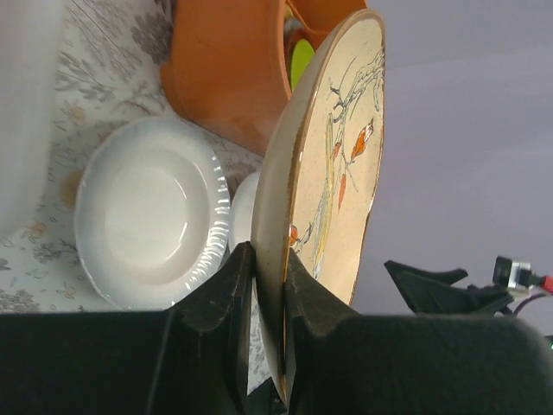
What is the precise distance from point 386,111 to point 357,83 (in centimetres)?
81.6

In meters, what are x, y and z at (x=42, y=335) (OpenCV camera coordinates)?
(-0.022, 0.012, 0.032)

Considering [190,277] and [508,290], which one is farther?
[508,290]

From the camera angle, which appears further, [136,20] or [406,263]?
[406,263]

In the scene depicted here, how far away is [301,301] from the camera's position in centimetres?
8.4

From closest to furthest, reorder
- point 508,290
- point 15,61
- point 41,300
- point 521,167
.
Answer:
point 15,61 → point 41,300 → point 508,290 → point 521,167

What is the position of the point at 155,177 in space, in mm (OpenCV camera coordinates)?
(-127, -37, 378)

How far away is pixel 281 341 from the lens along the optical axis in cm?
11.5

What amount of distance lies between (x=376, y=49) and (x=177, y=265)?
12.22 inches

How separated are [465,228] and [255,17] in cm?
75.9

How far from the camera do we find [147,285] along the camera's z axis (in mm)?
354

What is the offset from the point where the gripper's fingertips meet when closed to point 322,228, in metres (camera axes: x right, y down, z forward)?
(0.032, -0.008, 0.049)

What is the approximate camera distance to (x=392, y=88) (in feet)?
3.027

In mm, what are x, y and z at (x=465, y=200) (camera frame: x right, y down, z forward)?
(486, -26, 836)

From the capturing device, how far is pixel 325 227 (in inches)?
8.00

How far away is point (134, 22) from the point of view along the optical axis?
0.358 metres

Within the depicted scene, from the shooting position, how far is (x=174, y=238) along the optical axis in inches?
15.99

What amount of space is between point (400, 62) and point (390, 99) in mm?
95

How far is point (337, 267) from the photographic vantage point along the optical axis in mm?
239

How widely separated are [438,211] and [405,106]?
0.292 metres

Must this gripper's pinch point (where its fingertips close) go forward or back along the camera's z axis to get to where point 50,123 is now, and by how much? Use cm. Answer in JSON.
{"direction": "forward", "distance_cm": 2.1}

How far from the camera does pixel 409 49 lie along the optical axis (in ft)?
2.692

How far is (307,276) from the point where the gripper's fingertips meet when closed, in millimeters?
47

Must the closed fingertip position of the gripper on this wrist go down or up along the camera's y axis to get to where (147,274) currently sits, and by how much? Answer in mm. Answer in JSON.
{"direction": "down", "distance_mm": 51}

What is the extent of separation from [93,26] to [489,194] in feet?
2.843

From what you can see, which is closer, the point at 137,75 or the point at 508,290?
the point at 137,75

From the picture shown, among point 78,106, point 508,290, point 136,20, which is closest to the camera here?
point 78,106
